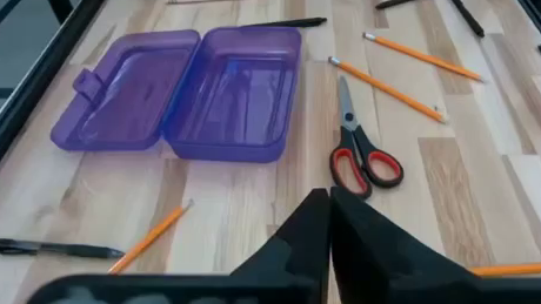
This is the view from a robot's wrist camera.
If you measured from the camera, would pixel (406, 67) or pixel (68, 224) be closer?
A: pixel (406, 67) B: pixel (68, 224)
B
which is deeper pixel (386, 154) or the box at (184, 94)
A: pixel (386, 154) B: the box at (184, 94)
B
How far into the scene is pixel (316, 163), counting from the camera?
A: 24.3 centimetres B: 42.8 centimetres
B
Between the box at (184, 94) and pixel (406, 67), how far is it?
A: 14.8 centimetres B: 30.5 centimetres
B
Where along the depth axis is pixel (268, 130), counting from the camera?
A: 27.2 centimetres B: 133.3 centimetres C: 78.5 centimetres D: 46.2 centimetres
D
Calculate the distance from pixel (386, 154) to pixel (316, 163).
A: 16.4 centimetres B: 7.8 centimetres C: 1.8 centimetres D: 3.7 centimetres
B
distance from pixel (199, 120) to pixel (346, 134)?
A: 35.8 centimetres B: 18.2 centimetres
B
